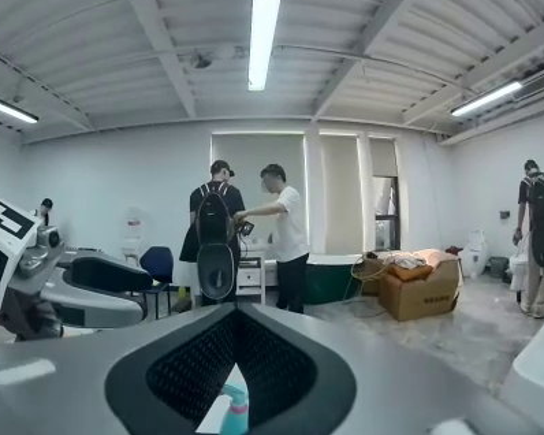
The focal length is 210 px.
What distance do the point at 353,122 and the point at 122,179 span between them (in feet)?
13.25

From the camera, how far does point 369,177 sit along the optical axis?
3.42 metres

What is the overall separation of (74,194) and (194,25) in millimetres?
3255

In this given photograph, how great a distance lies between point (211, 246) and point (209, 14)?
197.8 centimetres

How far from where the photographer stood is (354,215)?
348.3 centimetres

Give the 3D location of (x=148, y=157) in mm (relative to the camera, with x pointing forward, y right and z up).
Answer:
(2807, -1927, 929)

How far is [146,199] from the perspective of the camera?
9.175ft

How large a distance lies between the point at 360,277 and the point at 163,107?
365.4 cm

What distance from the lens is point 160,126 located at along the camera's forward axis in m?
2.85

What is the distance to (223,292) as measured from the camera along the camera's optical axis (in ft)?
5.50

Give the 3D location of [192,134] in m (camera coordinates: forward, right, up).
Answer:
(2.941, -1.241, 1.306)

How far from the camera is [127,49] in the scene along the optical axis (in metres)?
1.36

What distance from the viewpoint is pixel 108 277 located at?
0.19 metres

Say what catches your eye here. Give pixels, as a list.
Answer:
- spray bottle (231, 420)

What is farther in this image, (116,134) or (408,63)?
(116,134)

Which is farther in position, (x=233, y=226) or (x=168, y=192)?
(x=168, y=192)

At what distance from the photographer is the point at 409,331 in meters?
1.77
